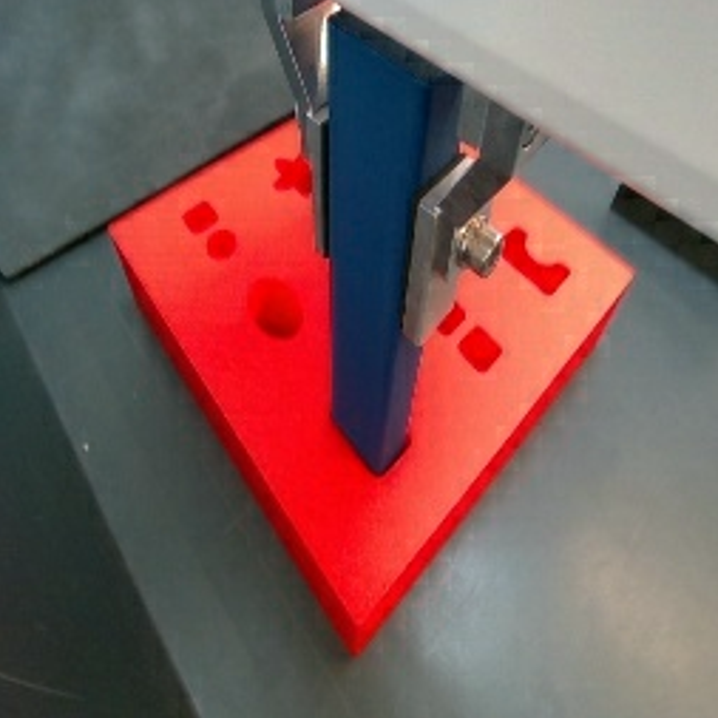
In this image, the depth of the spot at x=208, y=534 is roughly 9 in.
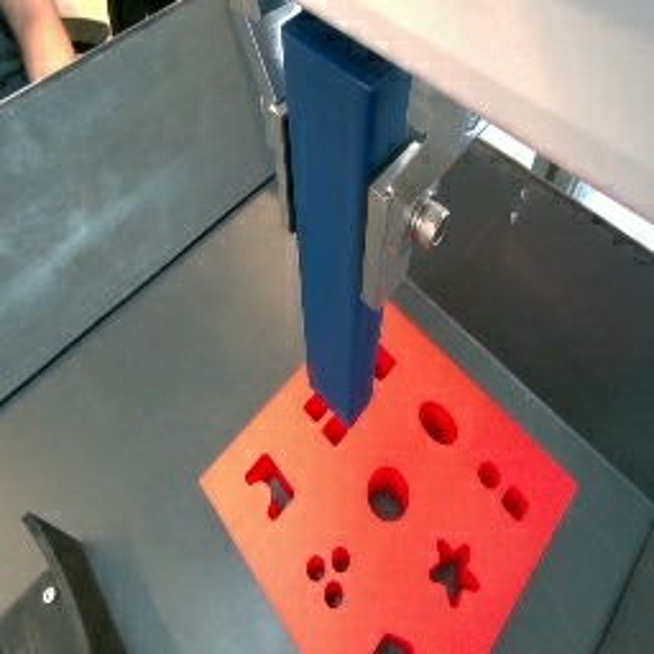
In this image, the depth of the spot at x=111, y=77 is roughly 19 in.
